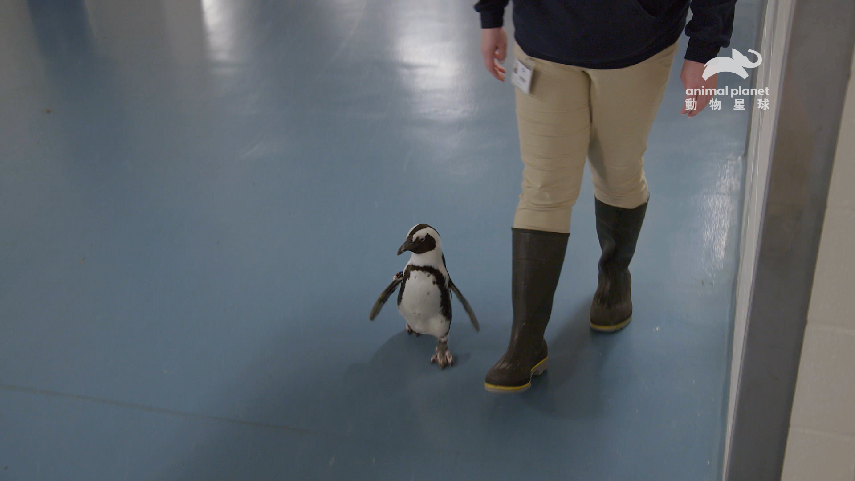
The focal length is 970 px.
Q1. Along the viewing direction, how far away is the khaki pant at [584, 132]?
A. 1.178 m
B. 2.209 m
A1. B

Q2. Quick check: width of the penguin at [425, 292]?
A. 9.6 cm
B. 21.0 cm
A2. B

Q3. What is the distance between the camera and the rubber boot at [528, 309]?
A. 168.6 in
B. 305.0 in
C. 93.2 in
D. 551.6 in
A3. C

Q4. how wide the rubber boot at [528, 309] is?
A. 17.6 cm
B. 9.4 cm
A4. B

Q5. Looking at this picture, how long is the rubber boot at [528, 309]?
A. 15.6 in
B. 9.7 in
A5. A

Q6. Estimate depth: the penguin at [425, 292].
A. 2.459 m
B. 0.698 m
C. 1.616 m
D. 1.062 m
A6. A

